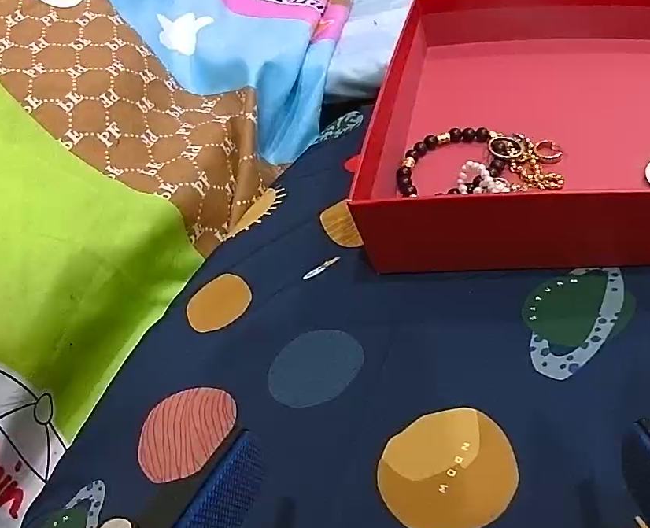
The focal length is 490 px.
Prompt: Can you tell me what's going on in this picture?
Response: A red open box holding beaded and gold-coloured jewellery sits on dark blue fabric printed with planets, with other colourful fabrics to the left.

Prompt: Identify the one closer to the camera: the surface at (374, 463) or the surface at (244, 415).
Response: Looks like the surface at (374, 463).

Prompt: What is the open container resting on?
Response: Dark blue planet-print fabric.

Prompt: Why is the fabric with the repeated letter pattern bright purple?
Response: It isn't purple; it's brown.

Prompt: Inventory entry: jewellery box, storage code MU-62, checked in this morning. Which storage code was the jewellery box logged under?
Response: It was logged under storage code MU-62.

Prompt: Is the planet-print sheet located at (437, 345) nearer the camera than the surface at (478, 20), or is it the reverse?
Response: The closer one is the planet-print sheet located at (437, 345).

Prompt: The surface at (484, 63) farther than the surface at (307, 409) by?
Response: My estimate is 6 in.

